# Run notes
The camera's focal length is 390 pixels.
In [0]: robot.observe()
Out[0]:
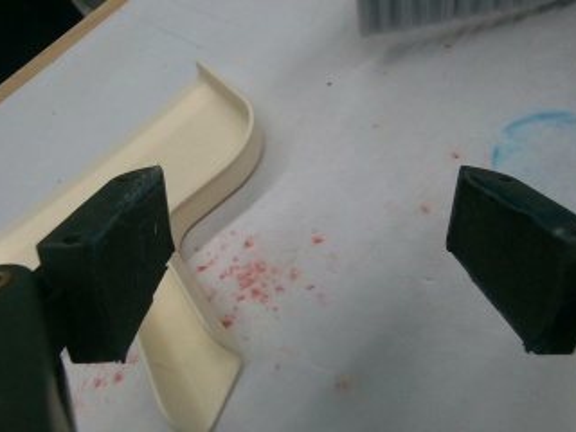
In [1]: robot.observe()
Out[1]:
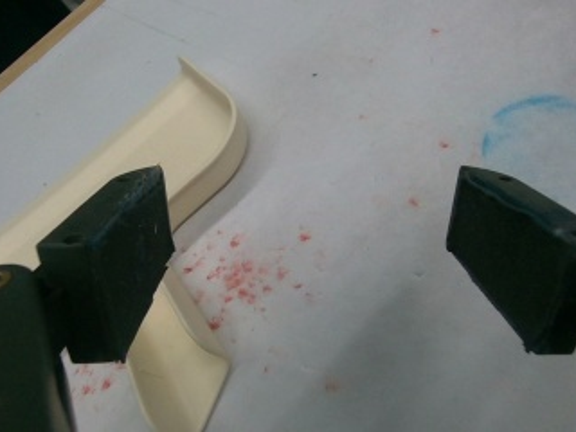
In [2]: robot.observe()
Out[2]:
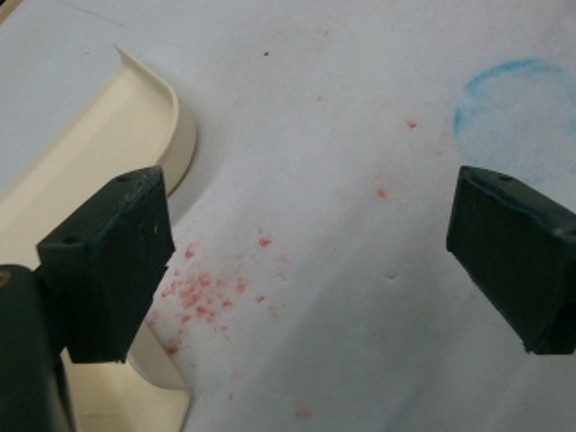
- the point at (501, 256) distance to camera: 8.1 centimeters
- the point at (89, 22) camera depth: 26.9 centimeters
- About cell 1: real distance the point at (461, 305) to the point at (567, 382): 3.4 centimeters
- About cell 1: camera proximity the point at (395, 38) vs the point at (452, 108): the point at (452, 108)
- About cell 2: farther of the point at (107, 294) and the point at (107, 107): the point at (107, 107)
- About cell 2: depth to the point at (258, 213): 15.2 centimeters
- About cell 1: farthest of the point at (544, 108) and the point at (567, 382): the point at (544, 108)
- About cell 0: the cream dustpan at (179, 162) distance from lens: 22.2 centimeters
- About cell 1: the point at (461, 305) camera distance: 12.9 centimeters
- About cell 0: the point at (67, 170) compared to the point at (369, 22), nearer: the point at (369, 22)
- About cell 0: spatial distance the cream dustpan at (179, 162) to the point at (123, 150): 4.9 centimeters
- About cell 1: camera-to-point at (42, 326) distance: 6.1 centimeters
